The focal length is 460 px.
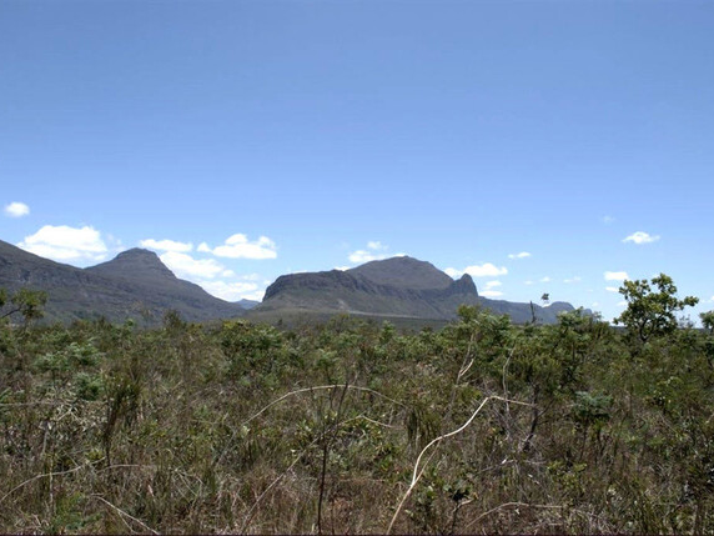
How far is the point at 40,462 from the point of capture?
3.77m

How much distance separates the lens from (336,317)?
18.6 metres

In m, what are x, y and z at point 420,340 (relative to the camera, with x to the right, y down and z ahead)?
(1.69, 1.95, 12.22)

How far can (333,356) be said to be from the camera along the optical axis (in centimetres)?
804

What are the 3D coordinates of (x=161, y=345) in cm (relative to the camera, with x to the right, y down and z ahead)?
(-502, 200, 1167)

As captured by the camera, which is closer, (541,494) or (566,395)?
(541,494)

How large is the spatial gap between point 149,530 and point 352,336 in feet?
32.4

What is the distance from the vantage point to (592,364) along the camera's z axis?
668 cm

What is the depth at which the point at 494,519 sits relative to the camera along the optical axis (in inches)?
129

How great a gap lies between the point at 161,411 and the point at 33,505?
6.81ft

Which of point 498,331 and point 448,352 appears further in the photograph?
point 448,352

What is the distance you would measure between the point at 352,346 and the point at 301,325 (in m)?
5.86

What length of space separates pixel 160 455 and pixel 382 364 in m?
5.77

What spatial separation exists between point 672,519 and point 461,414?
2.25 m

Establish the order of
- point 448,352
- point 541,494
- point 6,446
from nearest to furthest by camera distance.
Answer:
1. point 541,494
2. point 6,446
3. point 448,352

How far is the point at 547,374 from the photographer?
4652 mm

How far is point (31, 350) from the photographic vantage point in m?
10.2

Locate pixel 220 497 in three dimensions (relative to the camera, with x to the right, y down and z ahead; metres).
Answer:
(-1.01, 1.70, 3.35)

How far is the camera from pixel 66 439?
13.7 ft

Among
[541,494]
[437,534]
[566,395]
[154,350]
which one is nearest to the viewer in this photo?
[437,534]

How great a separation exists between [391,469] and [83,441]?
9.37 feet

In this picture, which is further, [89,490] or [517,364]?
[517,364]

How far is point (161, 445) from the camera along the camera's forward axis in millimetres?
4280
